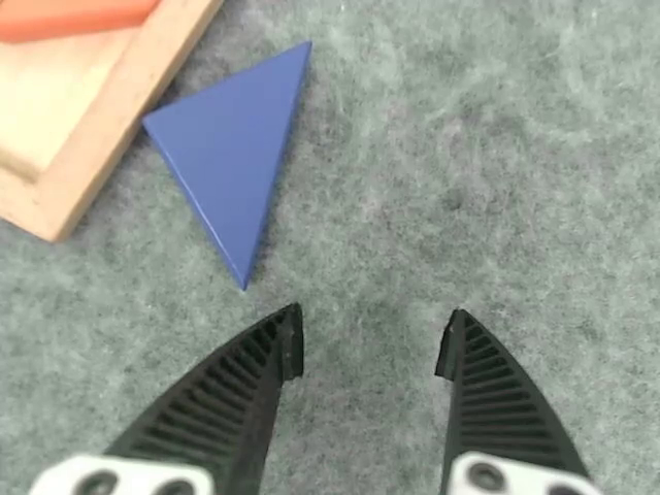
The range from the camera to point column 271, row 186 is 4.6 inches.
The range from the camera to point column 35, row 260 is 4.6 inches.
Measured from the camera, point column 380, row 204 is 5.3 inches away.
